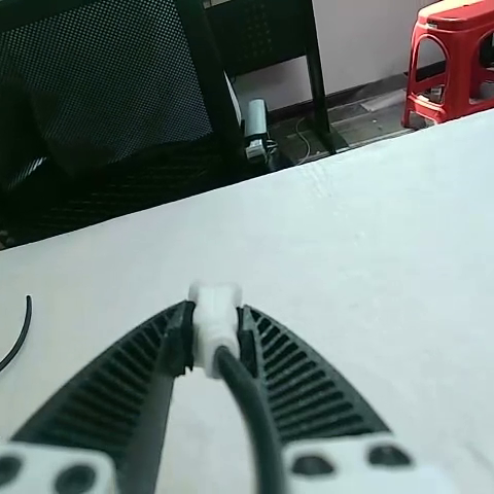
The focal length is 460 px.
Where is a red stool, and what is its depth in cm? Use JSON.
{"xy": [463, 47], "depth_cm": 151.8}
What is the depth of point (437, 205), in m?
0.363
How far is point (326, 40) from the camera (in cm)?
208.6
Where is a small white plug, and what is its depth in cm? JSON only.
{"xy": [213, 321], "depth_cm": 12.2}
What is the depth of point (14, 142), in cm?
74.8
